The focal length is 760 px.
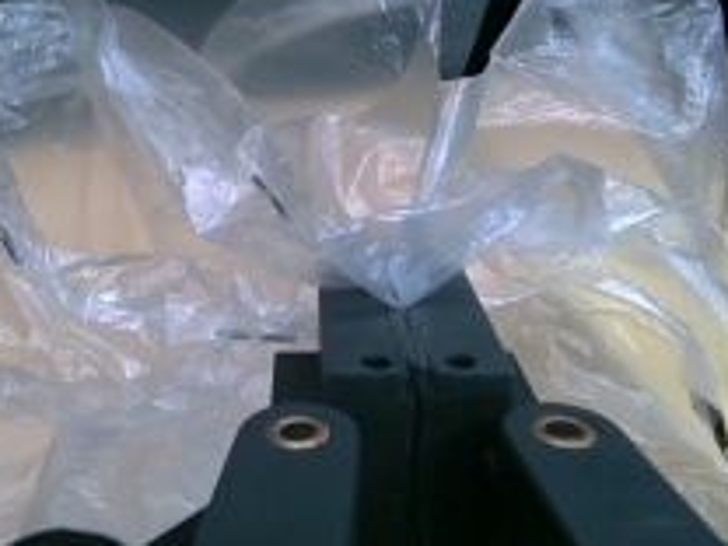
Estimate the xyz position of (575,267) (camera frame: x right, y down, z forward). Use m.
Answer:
(0.037, -0.001, 0.136)

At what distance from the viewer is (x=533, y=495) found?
0.068 meters

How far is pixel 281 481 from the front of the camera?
0.066 meters

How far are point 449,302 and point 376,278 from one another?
0.039 feet

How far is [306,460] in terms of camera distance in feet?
0.227

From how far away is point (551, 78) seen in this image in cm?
14.2

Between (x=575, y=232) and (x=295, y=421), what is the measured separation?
0.076m

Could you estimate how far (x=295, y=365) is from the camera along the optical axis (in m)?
0.093

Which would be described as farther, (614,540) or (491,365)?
(491,365)

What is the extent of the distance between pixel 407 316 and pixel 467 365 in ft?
0.042

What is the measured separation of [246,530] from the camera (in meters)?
0.060

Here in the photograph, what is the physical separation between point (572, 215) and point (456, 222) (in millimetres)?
28

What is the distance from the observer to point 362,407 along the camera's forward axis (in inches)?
3.24

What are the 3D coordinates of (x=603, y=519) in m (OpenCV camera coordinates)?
(0.019, 0.020, 0.063)

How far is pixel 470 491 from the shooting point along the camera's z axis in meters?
0.084

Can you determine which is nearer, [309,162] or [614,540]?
[614,540]

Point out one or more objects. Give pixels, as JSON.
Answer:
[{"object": "clear plastic bag", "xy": [267, 183]}]

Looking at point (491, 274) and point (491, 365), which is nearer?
point (491, 365)
